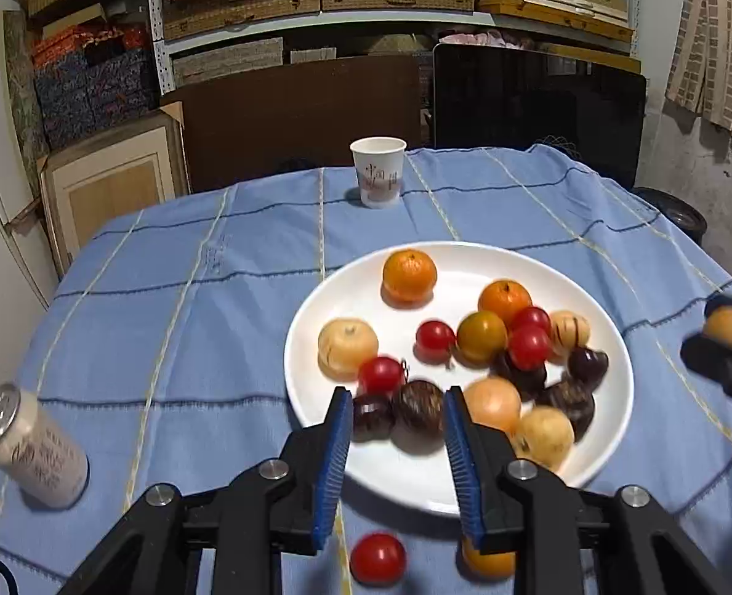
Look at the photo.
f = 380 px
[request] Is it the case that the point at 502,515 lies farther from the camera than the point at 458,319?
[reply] no
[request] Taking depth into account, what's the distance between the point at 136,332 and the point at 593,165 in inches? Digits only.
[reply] 65.0
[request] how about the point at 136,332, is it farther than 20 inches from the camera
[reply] no
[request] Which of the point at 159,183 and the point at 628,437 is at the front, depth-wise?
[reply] point at 628,437
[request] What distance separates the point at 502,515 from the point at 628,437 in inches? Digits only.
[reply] 9.1
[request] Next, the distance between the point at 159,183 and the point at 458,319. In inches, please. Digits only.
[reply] 47.0
